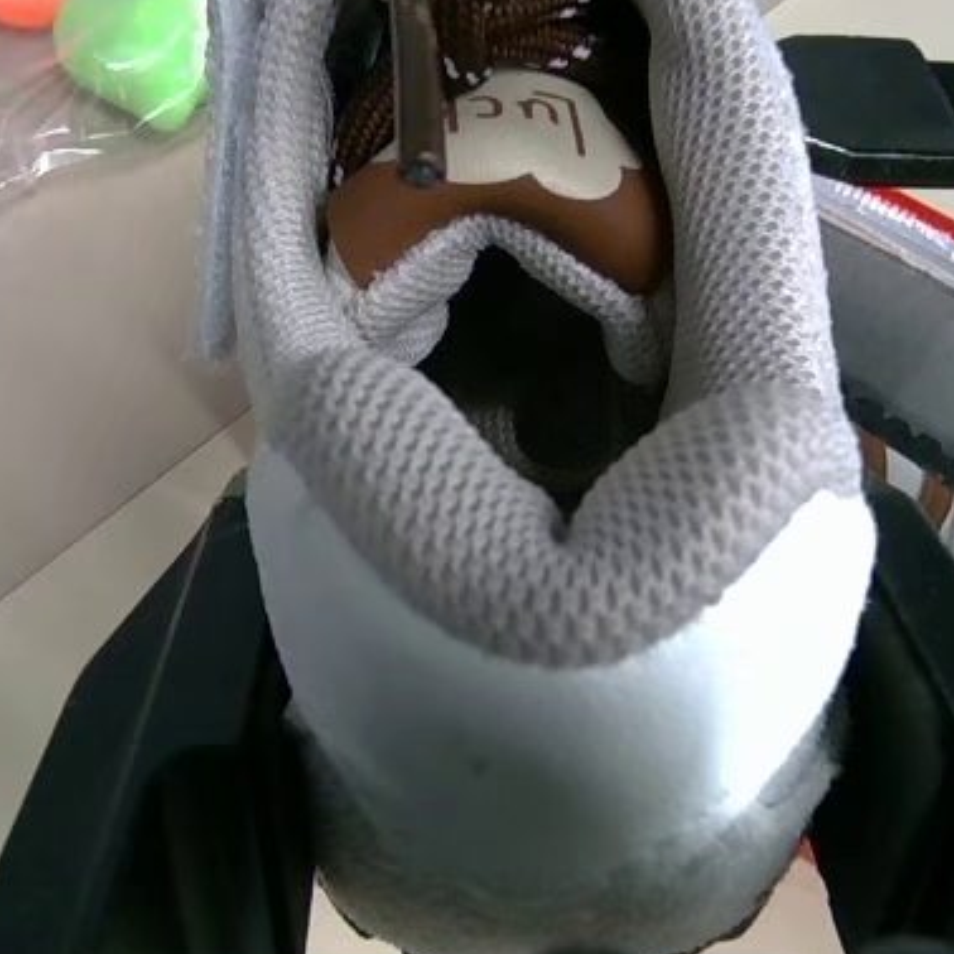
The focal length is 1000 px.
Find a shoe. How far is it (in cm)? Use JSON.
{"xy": [561, 523], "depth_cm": 6.0}
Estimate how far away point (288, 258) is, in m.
0.07
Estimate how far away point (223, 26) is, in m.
0.08
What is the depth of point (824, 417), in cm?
6.1
